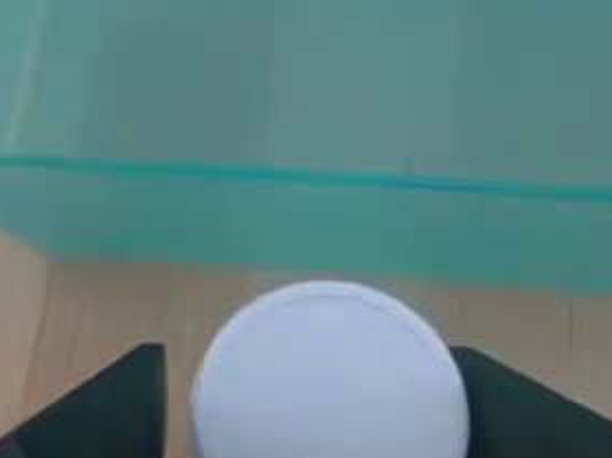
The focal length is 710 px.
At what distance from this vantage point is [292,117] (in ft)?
0.602

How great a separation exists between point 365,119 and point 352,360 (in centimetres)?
10.4

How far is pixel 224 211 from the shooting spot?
123 millimetres

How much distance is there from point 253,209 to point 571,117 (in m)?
0.105

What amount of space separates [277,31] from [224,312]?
78 millimetres

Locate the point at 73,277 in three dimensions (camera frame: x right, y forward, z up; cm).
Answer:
(-5.6, 16.5, -1.2)

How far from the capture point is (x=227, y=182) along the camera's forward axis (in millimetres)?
108

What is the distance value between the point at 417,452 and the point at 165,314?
90 mm

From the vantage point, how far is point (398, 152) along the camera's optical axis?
18.2 cm

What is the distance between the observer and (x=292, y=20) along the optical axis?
194mm

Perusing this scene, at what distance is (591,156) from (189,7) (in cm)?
11.1

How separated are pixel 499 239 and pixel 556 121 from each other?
0.070 m

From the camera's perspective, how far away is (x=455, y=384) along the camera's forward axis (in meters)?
0.092

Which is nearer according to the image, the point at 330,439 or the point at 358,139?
the point at 330,439

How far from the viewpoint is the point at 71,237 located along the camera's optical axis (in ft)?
0.489

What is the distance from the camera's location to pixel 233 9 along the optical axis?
194 mm

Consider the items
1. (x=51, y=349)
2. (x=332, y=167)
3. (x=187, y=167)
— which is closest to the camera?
(x=187, y=167)

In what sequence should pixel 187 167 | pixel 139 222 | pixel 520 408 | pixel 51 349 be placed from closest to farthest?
pixel 520 408, pixel 187 167, pixel 139 222, pixel 51 349

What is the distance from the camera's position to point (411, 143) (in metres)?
0.183

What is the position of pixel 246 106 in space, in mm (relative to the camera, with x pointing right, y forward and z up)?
(-16, 184, 31)

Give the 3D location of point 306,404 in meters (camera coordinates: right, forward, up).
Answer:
(0.000, 0.088, -0.022)

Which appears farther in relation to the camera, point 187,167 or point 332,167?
point 332,167

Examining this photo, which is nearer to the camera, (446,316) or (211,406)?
(211,406)
